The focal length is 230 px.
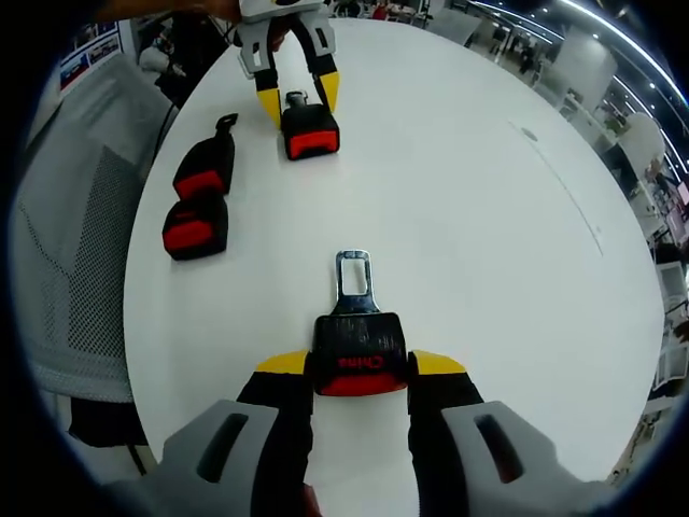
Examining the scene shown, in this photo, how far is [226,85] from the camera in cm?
30.5

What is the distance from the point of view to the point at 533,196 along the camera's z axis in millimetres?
237

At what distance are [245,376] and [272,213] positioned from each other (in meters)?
0.13

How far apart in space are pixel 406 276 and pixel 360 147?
0.15m

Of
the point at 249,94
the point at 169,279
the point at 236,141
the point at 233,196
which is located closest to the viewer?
the point at 169,279

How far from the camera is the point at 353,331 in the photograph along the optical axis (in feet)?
0.41

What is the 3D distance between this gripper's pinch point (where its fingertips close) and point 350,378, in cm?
1.8

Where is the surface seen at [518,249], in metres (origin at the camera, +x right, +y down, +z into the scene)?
(0.172, -0.010, 0.191)

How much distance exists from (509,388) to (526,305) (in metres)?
0.08

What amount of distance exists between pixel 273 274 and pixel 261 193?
0.08 meters

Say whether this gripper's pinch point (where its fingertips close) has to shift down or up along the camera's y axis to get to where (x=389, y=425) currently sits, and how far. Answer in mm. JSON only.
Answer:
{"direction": "down", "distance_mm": 46}

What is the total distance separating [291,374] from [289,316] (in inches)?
2.54

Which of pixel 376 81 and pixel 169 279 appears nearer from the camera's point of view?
pixel 169 279

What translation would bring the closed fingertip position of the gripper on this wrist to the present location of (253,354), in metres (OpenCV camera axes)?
(-0.069, 0.001, 0.006)

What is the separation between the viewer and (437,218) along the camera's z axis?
194 mm

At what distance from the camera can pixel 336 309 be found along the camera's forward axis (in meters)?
0.14

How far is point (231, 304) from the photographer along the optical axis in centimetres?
14.5

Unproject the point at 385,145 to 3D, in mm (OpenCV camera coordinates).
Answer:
(39, -128, 235)

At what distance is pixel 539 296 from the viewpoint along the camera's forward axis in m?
0.17

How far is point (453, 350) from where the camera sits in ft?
0.47

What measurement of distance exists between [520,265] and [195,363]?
29.2 cm

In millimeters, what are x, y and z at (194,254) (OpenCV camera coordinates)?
(-120, -3, 144)

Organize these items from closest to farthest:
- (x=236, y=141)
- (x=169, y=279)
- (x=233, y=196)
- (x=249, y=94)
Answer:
(x=169, y=279)
(x=233, y=196)
(x=236, y=141)
(x=249, y=94)

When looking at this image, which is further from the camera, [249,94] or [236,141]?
[249,94]

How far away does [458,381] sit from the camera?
7.4cm

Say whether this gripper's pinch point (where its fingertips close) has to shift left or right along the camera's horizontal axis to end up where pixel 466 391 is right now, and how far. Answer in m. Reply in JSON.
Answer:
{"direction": "right", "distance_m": 0.039}

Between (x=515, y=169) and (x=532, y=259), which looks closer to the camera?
(x=532, y=259)
